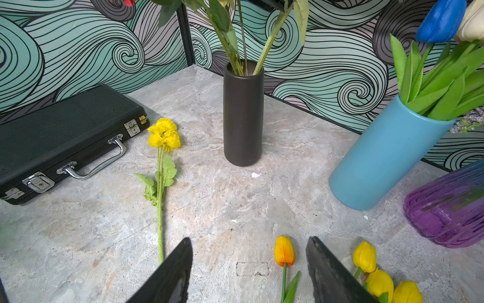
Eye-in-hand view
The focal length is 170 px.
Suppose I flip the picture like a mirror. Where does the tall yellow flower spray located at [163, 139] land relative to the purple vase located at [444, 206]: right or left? Right
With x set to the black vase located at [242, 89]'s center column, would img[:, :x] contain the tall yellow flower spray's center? Yes
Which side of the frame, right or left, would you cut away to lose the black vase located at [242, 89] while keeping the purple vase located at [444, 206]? Left
